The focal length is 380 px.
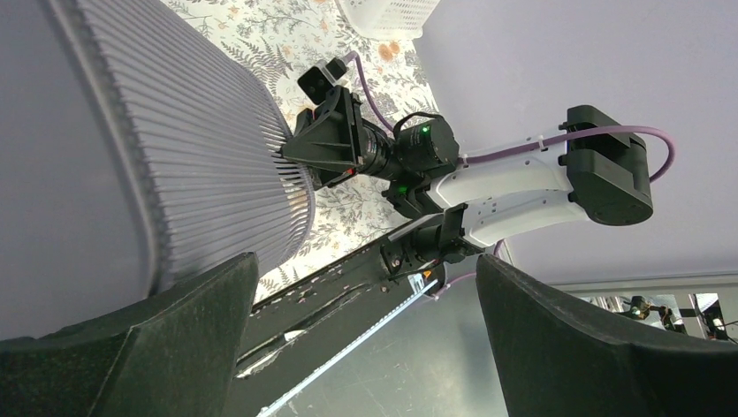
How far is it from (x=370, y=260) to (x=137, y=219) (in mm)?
561

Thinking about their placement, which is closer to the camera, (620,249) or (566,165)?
(566,165)

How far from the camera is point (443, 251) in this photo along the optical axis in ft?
2.138

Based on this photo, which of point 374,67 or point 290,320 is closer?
point 290,320

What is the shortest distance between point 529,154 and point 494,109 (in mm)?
499

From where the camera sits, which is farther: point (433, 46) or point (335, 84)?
point (433, 46)

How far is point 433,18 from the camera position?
0.899 m

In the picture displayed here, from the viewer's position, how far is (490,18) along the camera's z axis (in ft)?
2.691

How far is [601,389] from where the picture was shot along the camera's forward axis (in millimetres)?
68

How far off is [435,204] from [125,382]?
0.473 m

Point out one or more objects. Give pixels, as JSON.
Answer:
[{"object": "container", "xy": [173, 127]}]

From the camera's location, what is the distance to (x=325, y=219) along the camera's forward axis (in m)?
0.620

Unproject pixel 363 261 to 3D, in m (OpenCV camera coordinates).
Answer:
(-0.009, 0.092, 0.651)

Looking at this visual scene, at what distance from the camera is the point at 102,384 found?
0.064 m

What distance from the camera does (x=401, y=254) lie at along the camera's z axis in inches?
27.44

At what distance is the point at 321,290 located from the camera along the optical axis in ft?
1.925

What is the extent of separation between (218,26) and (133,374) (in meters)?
0.609

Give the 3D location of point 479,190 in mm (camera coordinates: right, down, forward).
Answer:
(141, -23, 482)
